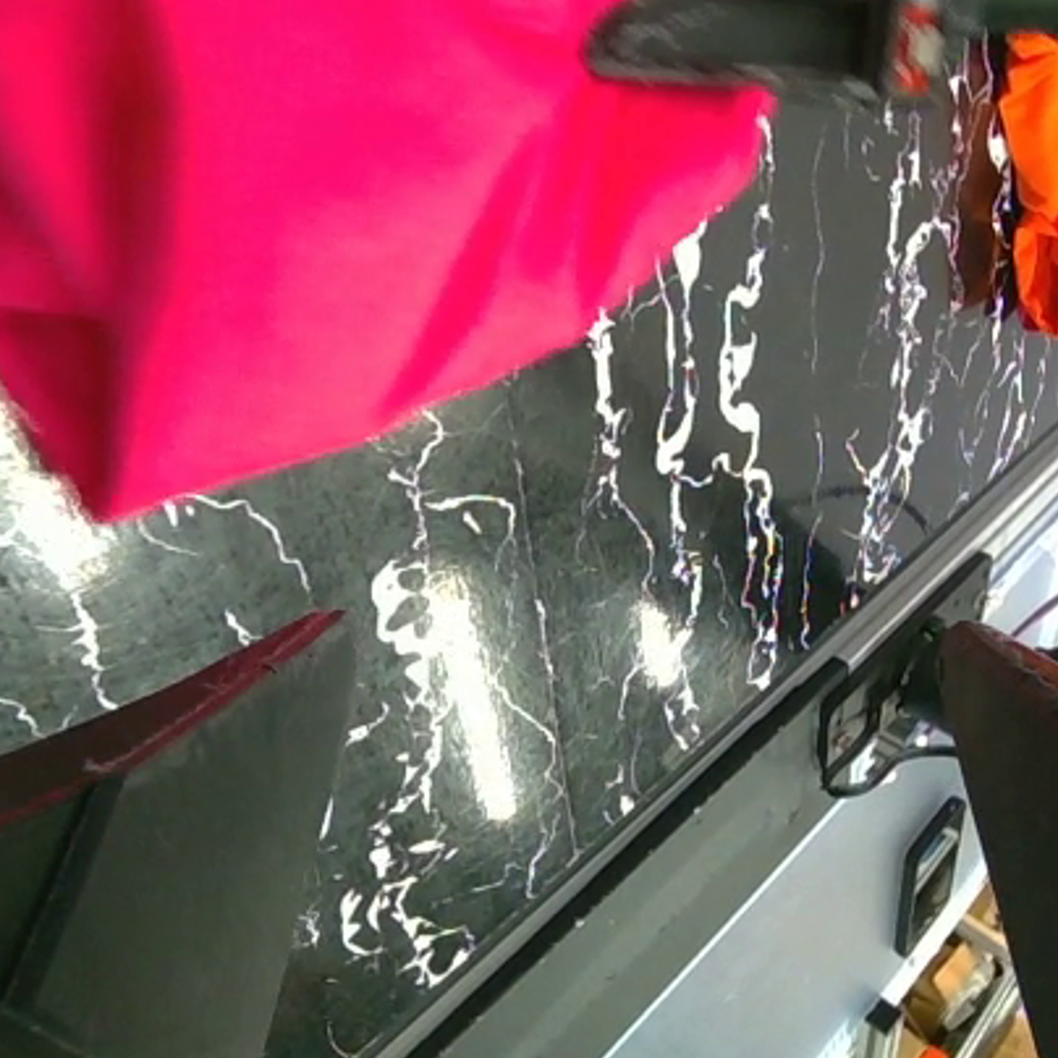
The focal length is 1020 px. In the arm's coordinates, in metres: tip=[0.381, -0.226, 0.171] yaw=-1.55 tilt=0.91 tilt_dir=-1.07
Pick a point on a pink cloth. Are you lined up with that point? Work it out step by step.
Pink cloth: pixel (205, 260)
Where the gripper would land, going straight down: (223, 411)
Gap right in the image: about 0.001 m
Gap up in the image: about 0.034 m
Image right, in the arm's axes = (cos(yaw), sin(yaw)) = (cos(-1.55), sin(-1.55)) = (0.021, -1.000)
Image up, in the arm's axes = (-sin(yaw), cos(yaw)) = (1.000, 0.021)
Move = gap right * image right + gap up * image up = 0.001 * (0.021, -1.000) + 0.034 * (1.000, 0.021) = (0.034, 0.000) m
New position = tip + move = (0.381, -0.226) + (0.034, 0.000) = (0.415, -0.226) m
Length of the move = sqrt(0.034^2 + 0.000^2) = 0.034 m
Lined up (within 0.02 m)? 0.034 >= 0.02, so no
